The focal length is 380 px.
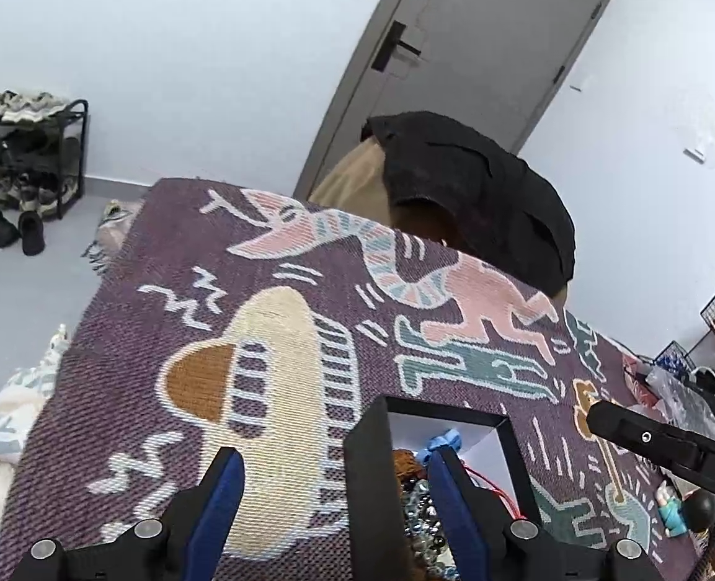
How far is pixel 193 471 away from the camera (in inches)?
7.03

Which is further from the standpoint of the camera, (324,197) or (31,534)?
(324,197)

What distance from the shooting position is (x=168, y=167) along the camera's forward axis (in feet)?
4.92

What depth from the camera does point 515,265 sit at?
65.6cm

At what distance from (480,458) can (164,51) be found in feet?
5.42

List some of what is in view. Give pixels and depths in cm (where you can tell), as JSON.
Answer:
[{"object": "purple patterned blanket", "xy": [207, 358], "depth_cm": 24.2}, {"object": "black garment", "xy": [474, 196], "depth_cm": 64.0}, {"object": "shoe rack", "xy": [21, 153]}]

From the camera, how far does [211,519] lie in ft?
0.25

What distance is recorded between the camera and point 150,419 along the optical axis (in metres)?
0.19

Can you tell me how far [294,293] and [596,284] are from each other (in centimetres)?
117.4

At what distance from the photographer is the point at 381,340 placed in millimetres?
335

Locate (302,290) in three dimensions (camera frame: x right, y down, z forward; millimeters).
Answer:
(-49, 0, 342)

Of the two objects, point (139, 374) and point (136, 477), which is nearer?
point (136, 477)

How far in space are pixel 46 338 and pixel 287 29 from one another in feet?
4.54

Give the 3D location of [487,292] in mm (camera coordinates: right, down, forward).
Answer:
(166, -1, 474)

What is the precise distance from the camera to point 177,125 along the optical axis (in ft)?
4.53

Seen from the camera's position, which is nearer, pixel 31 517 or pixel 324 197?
pixel 31 517

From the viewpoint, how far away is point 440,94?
1.47 metres

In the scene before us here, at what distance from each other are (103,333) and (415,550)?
23.2cm
